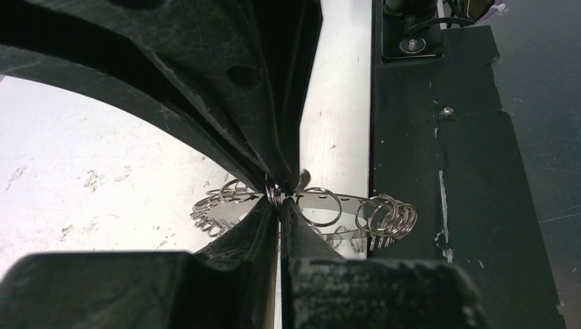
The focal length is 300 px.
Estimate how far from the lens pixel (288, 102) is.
Estimated at 92 millimeters.
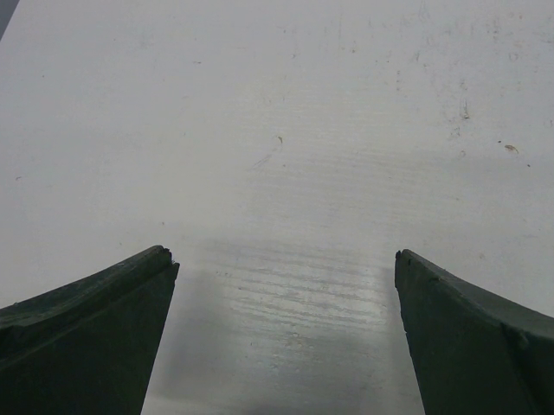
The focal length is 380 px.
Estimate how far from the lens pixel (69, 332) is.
Estimated at 85 millimeters.
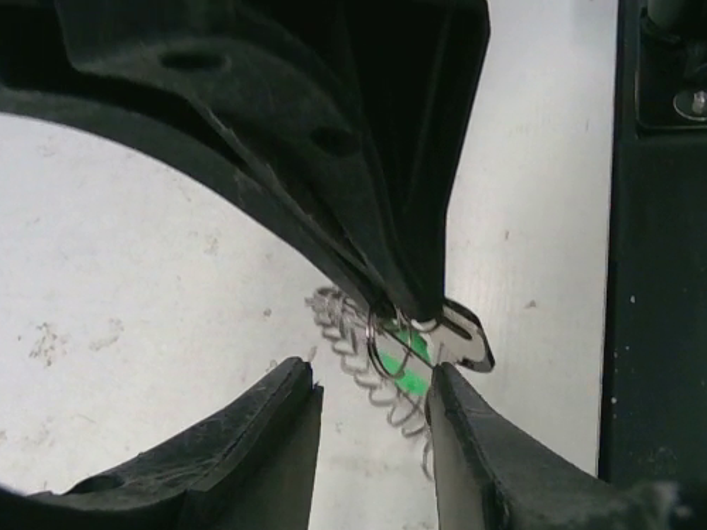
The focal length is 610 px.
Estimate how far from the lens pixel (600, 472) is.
Estimated at 266 millimeters.
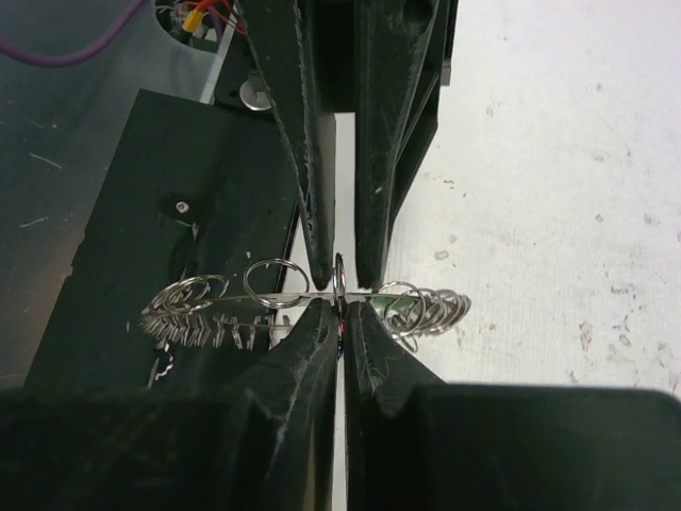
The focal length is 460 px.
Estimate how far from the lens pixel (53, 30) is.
Estimated at 357 millimeters.
